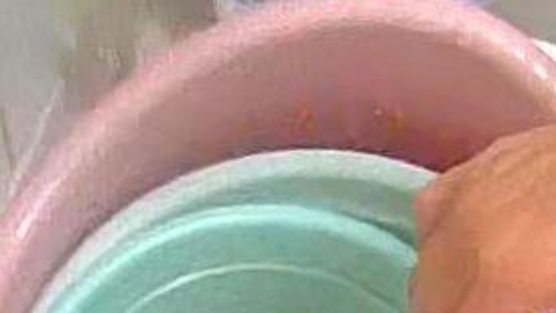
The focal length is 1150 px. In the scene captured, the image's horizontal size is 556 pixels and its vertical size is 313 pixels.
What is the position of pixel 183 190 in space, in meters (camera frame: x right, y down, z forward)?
(-0.075, 0.027, 0.915)

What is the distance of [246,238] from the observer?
0.922 m

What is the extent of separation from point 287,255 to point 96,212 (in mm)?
158

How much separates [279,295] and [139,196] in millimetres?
139

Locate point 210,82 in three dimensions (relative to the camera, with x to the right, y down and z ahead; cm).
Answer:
(-5.2, -5.6, 87.3)

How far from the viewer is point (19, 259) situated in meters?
0.858

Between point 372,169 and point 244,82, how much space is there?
122 millimetres

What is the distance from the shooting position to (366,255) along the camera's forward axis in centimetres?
92.4

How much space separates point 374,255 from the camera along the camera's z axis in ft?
3.027

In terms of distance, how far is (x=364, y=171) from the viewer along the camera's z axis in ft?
2.991

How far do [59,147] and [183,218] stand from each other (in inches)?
4.63

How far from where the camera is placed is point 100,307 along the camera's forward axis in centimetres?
88.9

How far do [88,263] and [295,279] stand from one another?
16.8 centimetres

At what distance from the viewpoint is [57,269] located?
0.878 m

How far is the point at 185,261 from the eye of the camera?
920 millimetres

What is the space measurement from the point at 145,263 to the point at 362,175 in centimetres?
18.4

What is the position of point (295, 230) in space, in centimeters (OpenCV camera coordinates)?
(1.3, 5.9, 92.2)

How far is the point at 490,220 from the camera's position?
383 mm
